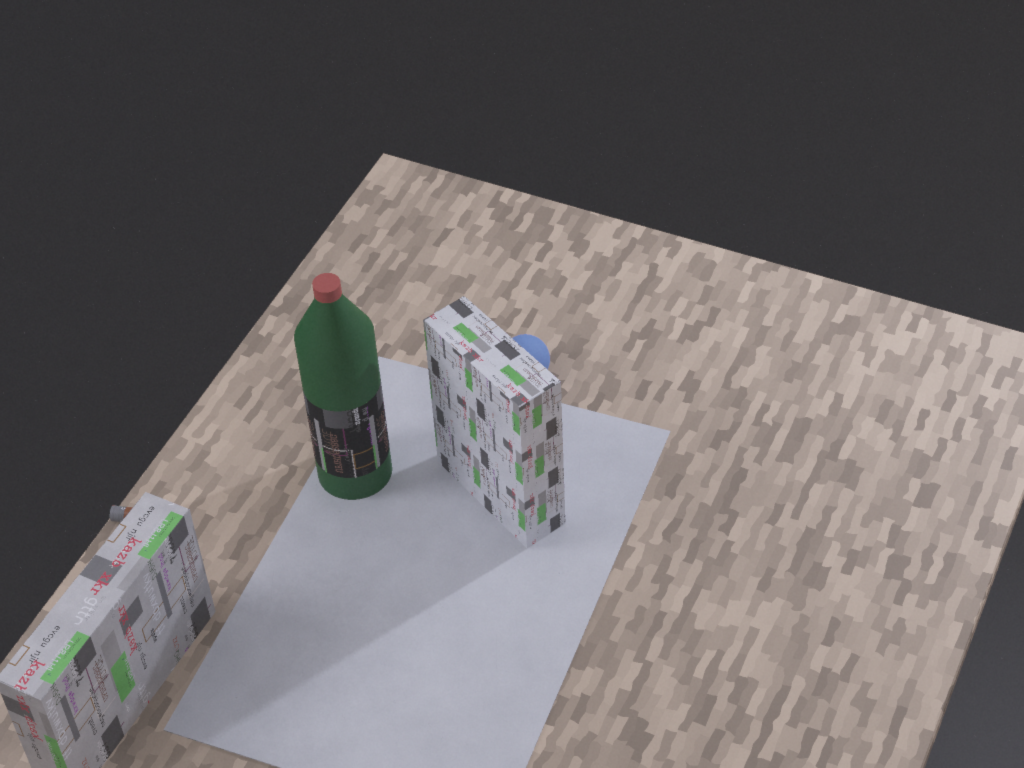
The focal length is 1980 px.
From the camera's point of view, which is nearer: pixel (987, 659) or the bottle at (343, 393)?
The bottle at (343, 393)
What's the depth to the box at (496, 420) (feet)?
7.0 ft
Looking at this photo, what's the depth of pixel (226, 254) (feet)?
12.2 ft
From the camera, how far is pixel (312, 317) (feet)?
7.0 ft
